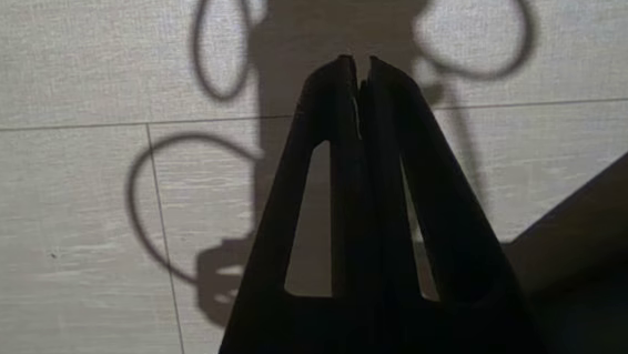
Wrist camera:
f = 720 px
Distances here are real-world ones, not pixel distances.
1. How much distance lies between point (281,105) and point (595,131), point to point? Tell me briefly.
approx 7.9 inches
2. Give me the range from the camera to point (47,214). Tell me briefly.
About 19.3 inches.
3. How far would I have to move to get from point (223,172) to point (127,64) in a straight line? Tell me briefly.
Straight line: 3.7 inches.
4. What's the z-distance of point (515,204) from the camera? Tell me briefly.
Somewhere near 19.3 inches.
